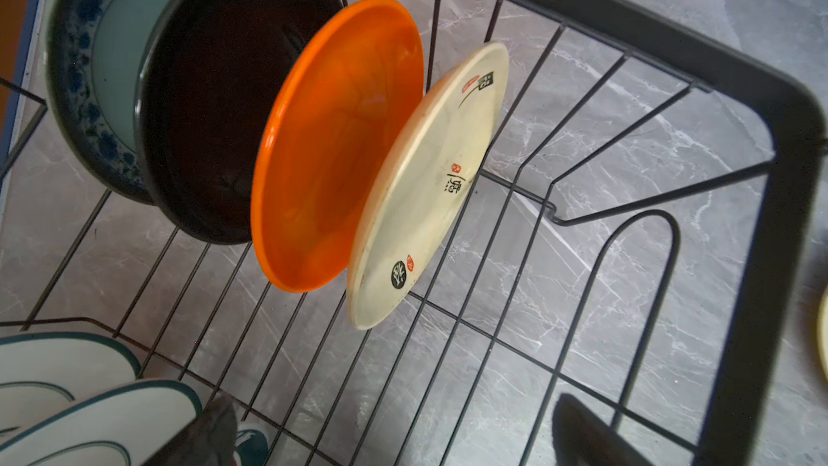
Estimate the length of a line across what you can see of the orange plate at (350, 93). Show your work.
Physical size ≈ 12.9 cm
Opposite edges: (269, 278), (392, 0)
Apparent size = √((392 − 269)² + (278 − 0)²) = 304 px
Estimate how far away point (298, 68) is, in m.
0.11
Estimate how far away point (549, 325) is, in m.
0.25
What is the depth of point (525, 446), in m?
0.23
